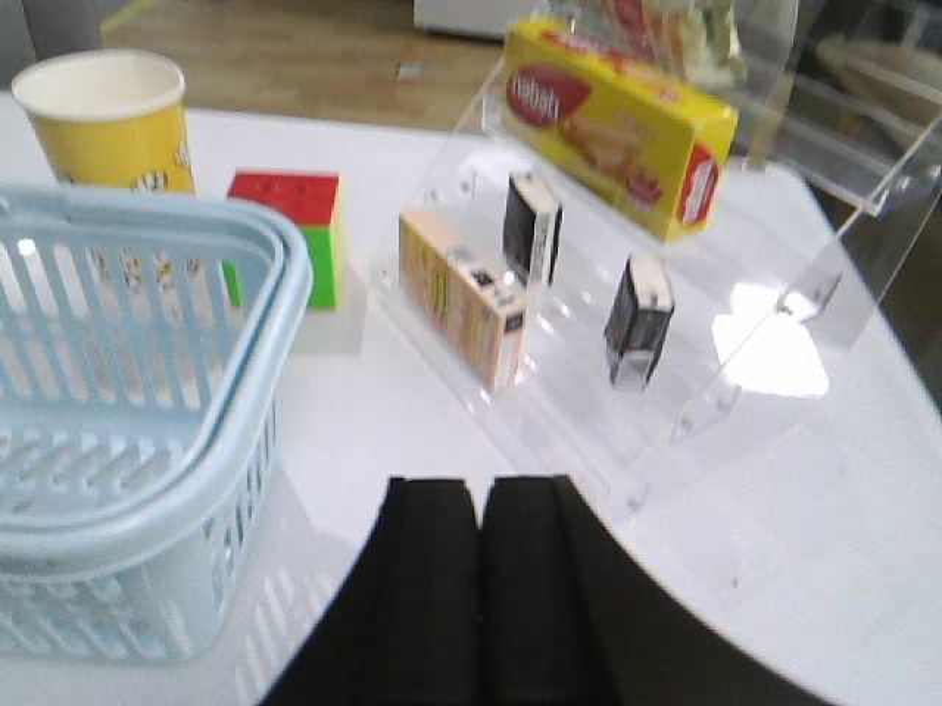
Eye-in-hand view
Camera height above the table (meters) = 0.412
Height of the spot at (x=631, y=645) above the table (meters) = 0.342
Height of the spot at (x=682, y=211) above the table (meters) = 0.171
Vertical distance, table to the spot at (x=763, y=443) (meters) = 0.000
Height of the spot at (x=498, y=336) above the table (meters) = 0.067
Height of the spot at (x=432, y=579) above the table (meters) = 0.331
